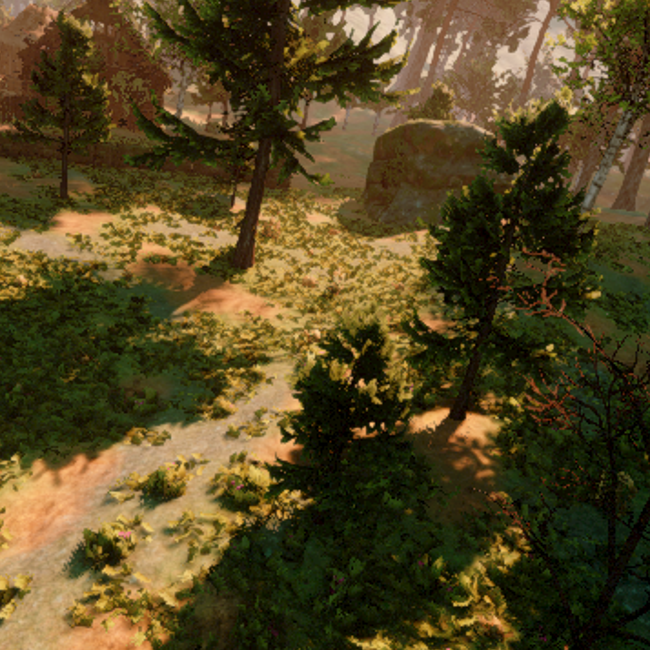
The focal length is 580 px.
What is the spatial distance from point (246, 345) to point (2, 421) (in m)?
5.92

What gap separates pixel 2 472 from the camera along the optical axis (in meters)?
10.0

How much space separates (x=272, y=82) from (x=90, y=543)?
521 inches

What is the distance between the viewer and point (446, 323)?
16.5m

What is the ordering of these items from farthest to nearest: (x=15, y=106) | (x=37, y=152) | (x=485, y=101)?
(x=485, y=101) > (x=15, y=106) > (x=37, y=152)

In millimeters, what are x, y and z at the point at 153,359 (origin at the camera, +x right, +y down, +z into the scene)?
(-4246, 821, 14134)

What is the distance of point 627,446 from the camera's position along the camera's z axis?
11.8 metres

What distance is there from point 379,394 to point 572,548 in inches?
164

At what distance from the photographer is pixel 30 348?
13285mm

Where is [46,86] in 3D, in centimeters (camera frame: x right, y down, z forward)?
(-928, -795, 1838)

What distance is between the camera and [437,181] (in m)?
26.0

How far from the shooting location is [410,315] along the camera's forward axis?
55.4 feet

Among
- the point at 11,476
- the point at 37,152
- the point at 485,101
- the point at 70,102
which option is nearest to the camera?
the point at 11,476

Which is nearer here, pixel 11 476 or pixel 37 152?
pixel 11 476

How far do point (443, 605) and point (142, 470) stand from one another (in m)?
5.33

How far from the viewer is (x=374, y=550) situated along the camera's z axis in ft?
28.6

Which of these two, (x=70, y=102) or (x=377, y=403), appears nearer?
(x=377, y=403)

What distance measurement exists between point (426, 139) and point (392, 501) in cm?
2046

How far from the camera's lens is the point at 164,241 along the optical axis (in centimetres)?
1942

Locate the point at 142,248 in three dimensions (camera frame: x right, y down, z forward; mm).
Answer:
(-5976, -2529, 18523)

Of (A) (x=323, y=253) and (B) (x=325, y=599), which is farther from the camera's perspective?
(A) (x=323, y=253)

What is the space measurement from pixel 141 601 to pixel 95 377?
682cm

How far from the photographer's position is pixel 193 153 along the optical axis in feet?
52.5
